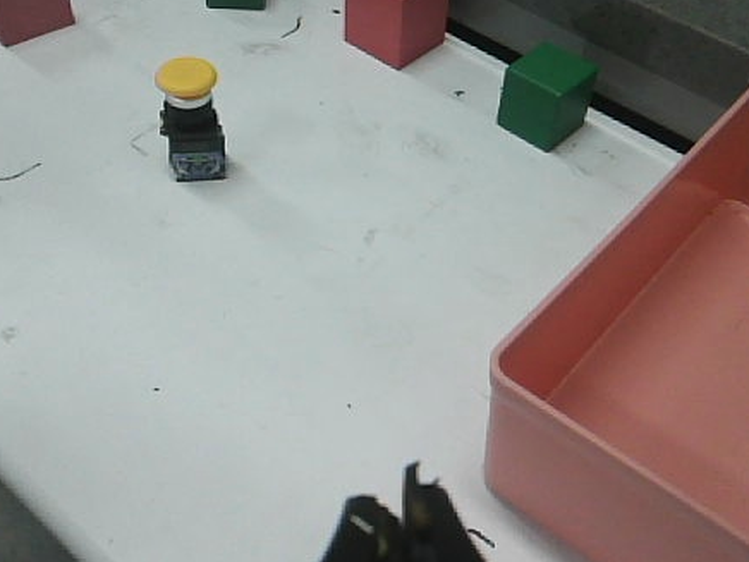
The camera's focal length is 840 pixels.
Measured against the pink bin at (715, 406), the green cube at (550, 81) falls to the left in the image.
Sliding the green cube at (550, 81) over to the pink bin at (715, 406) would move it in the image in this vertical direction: down.
